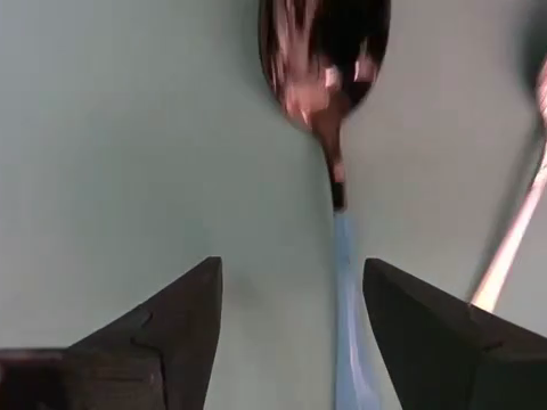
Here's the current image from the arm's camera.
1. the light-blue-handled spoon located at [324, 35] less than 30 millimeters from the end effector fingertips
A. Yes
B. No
B.
